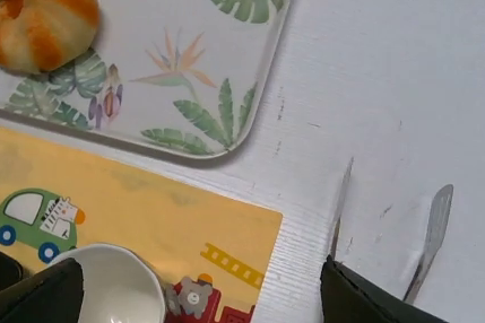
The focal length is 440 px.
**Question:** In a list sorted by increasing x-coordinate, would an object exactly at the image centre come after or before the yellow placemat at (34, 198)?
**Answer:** after

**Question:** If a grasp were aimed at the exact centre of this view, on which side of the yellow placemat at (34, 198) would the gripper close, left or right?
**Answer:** right

